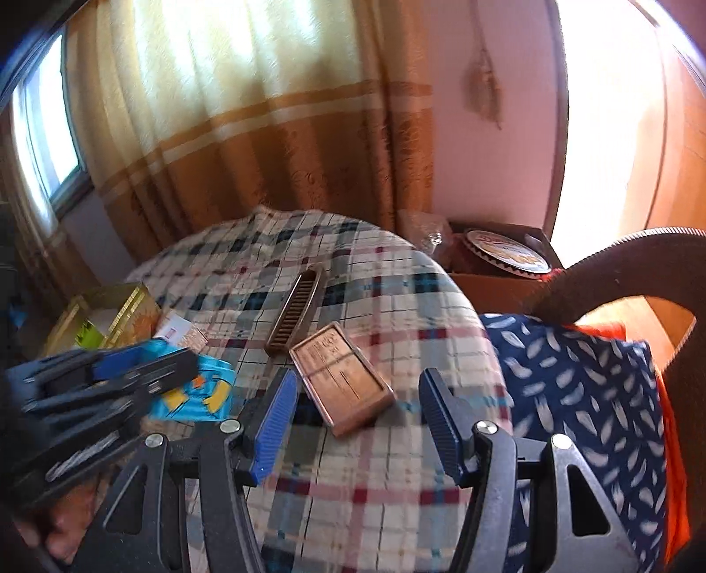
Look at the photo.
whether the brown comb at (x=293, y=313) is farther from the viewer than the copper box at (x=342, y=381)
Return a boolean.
True
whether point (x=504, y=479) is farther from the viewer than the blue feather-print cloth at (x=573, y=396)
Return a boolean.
False
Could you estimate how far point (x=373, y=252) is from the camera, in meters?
0.263 meters
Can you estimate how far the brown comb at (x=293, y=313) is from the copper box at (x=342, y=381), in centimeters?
8.2 centimeters
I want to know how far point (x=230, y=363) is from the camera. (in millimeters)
203 millimeters
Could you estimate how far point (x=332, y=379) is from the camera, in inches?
6.3 inches
